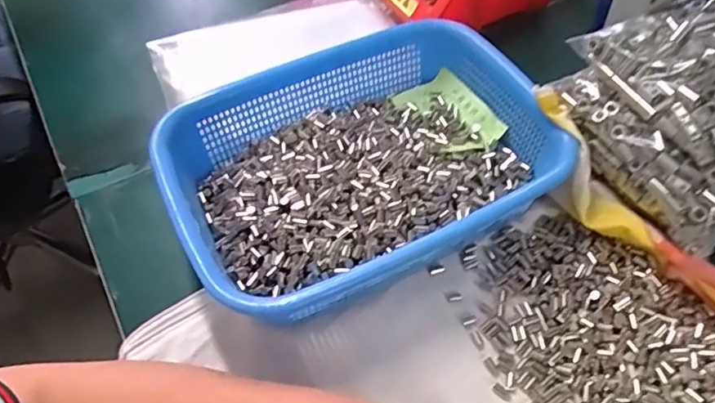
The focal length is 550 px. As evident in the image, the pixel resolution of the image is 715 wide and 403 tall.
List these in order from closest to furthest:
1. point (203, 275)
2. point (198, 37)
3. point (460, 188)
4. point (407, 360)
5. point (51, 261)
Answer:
point (203, 275), point (407, 360), point (460, 188), point (198, 37), point (51, 261)

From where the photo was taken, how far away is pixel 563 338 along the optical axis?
372 millimetres

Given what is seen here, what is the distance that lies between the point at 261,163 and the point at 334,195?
0.241ft

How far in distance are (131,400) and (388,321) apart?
17.2 centimetres

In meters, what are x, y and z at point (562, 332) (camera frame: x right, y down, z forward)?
(0.145, 0.092, 0.375)

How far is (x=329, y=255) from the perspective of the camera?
38.6 centimetres

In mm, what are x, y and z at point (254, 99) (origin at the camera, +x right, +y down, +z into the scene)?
(-83, -83, 451)

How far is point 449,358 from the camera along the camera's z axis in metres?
0.372

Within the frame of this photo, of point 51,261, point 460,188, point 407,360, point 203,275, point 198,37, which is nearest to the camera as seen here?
point 203,275

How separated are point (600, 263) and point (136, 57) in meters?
0.548

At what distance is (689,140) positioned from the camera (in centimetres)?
33.0

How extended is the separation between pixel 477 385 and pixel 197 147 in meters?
0.286

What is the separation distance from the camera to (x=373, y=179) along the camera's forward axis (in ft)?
1.375

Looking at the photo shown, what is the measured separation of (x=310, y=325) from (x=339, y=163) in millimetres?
126

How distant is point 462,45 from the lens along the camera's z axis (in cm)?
47.9

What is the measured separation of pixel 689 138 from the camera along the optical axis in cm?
32.9

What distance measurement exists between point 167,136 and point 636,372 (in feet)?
1.221

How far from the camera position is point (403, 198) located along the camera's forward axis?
16.18 inches

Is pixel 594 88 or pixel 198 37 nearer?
pixel 594 88

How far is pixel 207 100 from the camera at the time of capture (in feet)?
1.450

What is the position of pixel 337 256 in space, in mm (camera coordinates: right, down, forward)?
(-14, 38, 382)

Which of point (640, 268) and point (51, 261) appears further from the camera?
point (51, 261)

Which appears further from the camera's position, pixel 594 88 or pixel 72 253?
pixel 72 253
